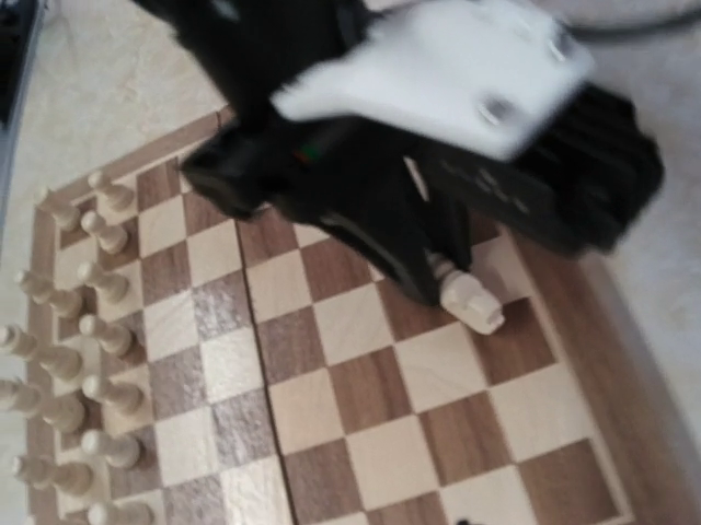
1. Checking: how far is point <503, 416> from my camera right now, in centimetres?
20.5 centimetres from the camera.
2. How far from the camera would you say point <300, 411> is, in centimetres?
22.8 centimetres or so.
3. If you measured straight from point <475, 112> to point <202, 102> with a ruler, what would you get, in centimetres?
It's about 30.4 centimetres.
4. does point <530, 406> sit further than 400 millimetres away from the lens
no
